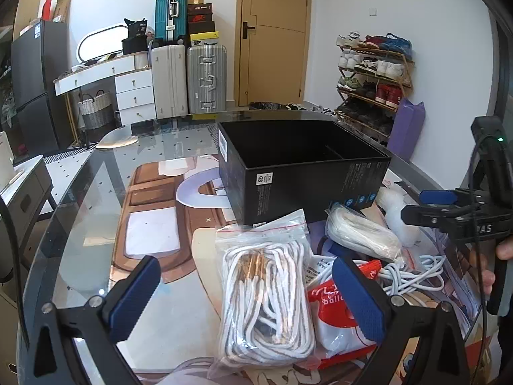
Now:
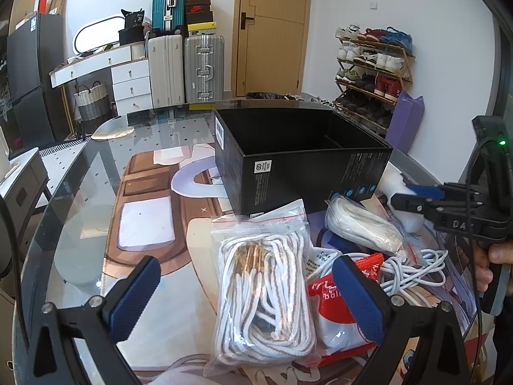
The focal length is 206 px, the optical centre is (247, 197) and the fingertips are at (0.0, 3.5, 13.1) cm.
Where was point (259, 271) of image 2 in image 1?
[261, 278]
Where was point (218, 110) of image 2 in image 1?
[221, 123]
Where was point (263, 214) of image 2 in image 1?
[265, 223]
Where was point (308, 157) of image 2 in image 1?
[308, 168]
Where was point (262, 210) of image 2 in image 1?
[264, 220]
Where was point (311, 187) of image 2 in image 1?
[311, 197]
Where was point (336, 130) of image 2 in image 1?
[336, 141]
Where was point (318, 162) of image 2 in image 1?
[317, 174]
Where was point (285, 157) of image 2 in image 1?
[286, 169]
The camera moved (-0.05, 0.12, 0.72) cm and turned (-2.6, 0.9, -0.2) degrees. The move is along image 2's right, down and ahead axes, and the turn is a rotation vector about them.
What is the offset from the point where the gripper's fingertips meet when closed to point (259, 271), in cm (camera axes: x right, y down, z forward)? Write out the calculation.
Same point in image 1: (261, 278)
Lens distortion: small
Corrected for the turn = (261, 278) rotated by (2.6, -0.9, 0.2) degrees = (257, 267)
Shift in y = 267 - 271 = -4 px, too small to triangulate
Depth by eye ≈ 12.3 cm
Right of the camera ≈ 0.8 cm
Down from the camera ≈ 4.6 cm
From the fingertips = (right, down, depth) - fingertips = (0.8, 4.6, 12.3) - (0.0, 3.5, 13.1) = (0.8, 1.1, -0.8) cm
Between the fingers? yes
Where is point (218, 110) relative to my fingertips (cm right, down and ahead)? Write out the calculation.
Same point in image 1: (221, 123)
Lens distortion: small
Corrected for the turn = (221, 123) rotated by (2.6, -0.9, 0.2) degrees = (217, 112)
Shift in y = 112 - 110 = 2 px, too small to triangulate
Depth by eye ≈ 21.7 cm
Right of the camera ≈ -3.2 cm
Down from the camera ≈ -9.9 cm
From the fingertips = (right, down, depth) - fingertips = (-3.2, -9.9, 21.7) - (0.0, 3.5, 13.1) = (-3.2, -13.4, 8.6) cm
Between the fingers? no
